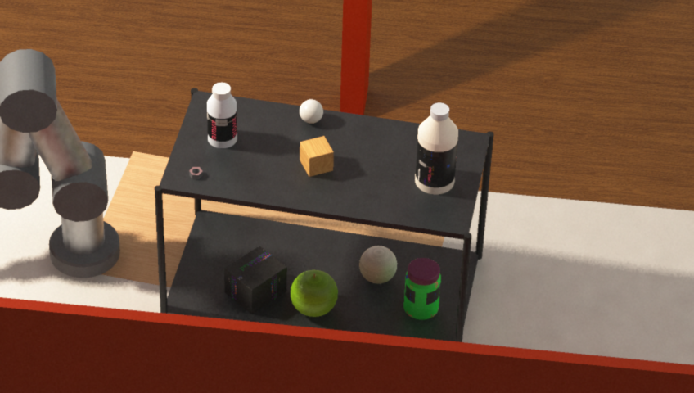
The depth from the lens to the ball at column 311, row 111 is 12.3 ft.
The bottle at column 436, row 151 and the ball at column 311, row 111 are 0.9 ft apart.
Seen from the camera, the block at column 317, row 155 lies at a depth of 12.0 ft.
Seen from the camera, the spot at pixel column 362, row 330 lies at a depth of 12.6 ft.
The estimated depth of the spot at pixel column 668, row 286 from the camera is 13.0 ft.
